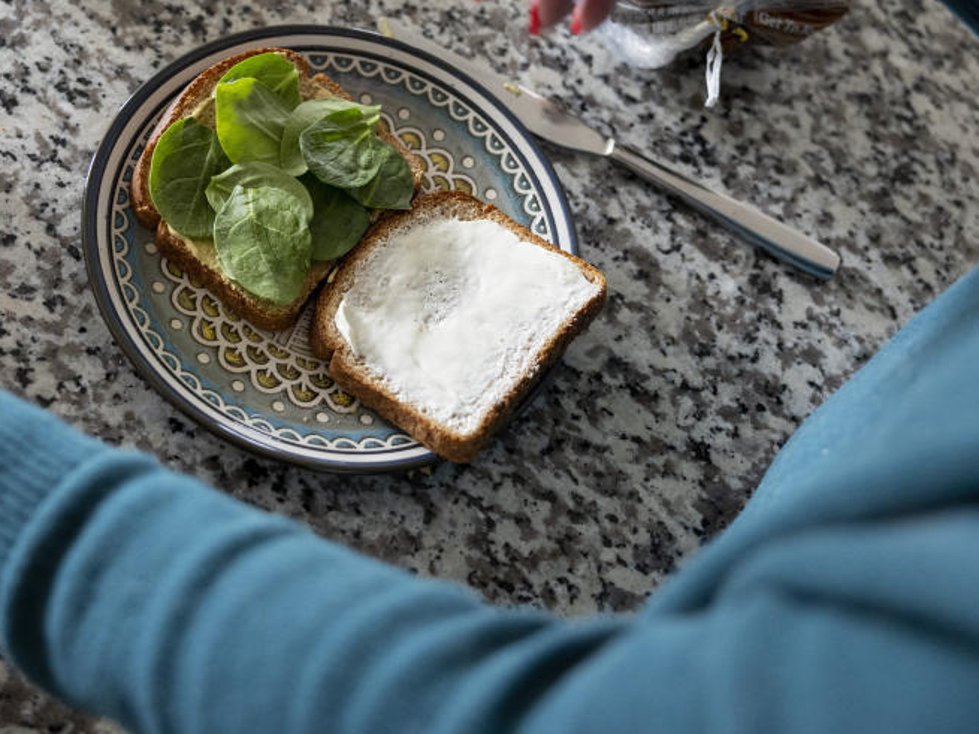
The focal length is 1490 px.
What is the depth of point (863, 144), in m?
0.732
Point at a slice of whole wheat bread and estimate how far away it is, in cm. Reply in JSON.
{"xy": [204, 248], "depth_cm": 62.3}
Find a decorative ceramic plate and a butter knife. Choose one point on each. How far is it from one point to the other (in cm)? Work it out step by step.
Decorative ceramic plate: at (281, 362), depth ≈ 62.4 cm
Butter knife: at (634, 162), depth ≈ 69.1 cm
Difference in the image plane ≈ 18.5 cm
Depth difference = 69.1 - 62.4 = 6.7 cm
Distance = sqrt(difference in the image plane^2 + depth difference^2) = sqrt(18.5^2 + 6.7^2) = 19.7 cm
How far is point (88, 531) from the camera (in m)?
0.456
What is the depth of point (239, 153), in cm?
62.3
